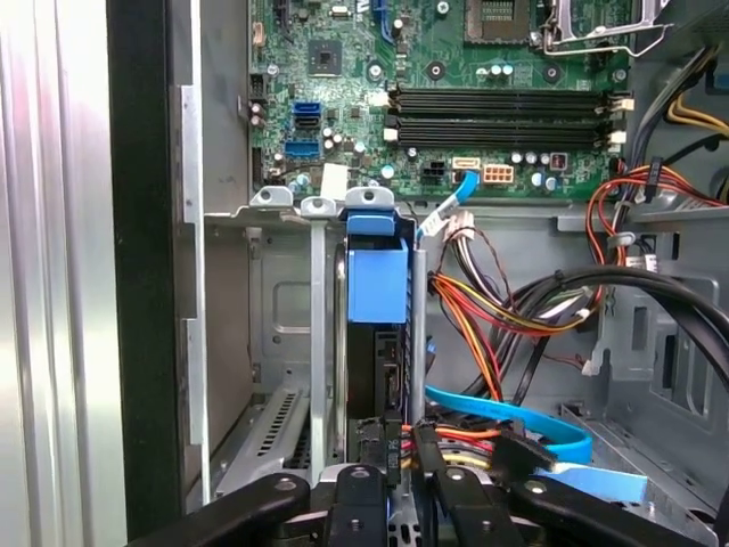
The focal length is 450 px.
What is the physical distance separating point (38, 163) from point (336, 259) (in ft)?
0.897

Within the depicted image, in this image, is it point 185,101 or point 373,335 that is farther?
point 373,335

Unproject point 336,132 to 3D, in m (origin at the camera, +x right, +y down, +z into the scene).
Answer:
(-0.018, -0.096, 0.294)

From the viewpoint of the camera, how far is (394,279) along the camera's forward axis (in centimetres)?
16.2

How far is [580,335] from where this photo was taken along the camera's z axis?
1.064ft

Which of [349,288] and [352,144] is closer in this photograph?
[349,288]

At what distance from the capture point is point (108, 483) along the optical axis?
337mm

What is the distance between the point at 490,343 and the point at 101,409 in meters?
0.283

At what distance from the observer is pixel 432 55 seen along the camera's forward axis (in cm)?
29.1

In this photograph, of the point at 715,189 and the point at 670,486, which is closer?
the point at 670,486

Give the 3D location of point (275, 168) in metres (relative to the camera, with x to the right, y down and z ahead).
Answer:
(-0.059, -0.073, 0.297)

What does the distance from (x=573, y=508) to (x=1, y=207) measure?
0.390 meters

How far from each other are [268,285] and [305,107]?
12.3 centimetres

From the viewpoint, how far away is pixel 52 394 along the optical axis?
1.082 ft

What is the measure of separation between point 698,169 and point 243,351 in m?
0.334

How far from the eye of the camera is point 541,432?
195mm

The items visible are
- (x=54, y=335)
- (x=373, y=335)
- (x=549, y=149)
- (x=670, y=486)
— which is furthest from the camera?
(x=54, y=335)

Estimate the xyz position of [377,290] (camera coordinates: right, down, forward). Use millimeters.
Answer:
(5, 4, 162)

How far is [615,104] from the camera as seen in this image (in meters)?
0.279

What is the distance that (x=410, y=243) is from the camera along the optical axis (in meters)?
0.172

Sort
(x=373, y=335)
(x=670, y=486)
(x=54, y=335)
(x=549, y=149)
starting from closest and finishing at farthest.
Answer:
1. (x=373, y=335)
2. (x=670, y=486)
3. (x=549, y=149)
4. (x=54, y=335)

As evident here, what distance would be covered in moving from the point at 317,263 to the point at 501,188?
0.182 meters

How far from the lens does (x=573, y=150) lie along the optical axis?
0.974ft
